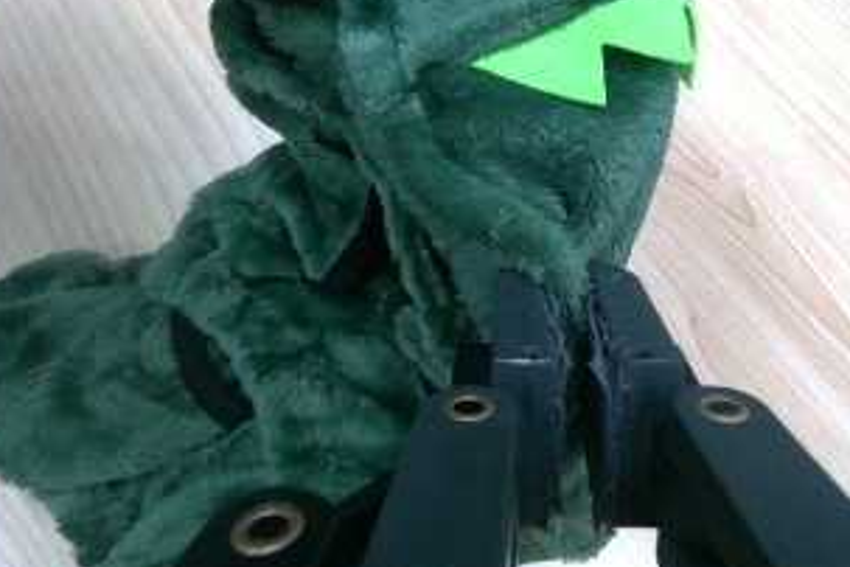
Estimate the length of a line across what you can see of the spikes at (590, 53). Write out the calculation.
Actual span ≈ 1.2 cm
Edge pixels: (575, 16), (605, 89)
Span in pixels = √((605 - 575)² + (89 - 16)²) = 79 px
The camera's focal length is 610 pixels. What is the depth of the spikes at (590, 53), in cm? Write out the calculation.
Distance = focal length · actual span / span in pixels = 610 · 1.2 / 79 = 9.3 cm
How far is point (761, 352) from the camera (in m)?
0.225
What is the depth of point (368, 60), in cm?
9.3
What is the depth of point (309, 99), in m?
0.118
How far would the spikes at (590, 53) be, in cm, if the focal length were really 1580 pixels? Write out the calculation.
Distance = focal length · actual span / span in pixels = 1580 · 1.2 / 79 = 24.0 cm
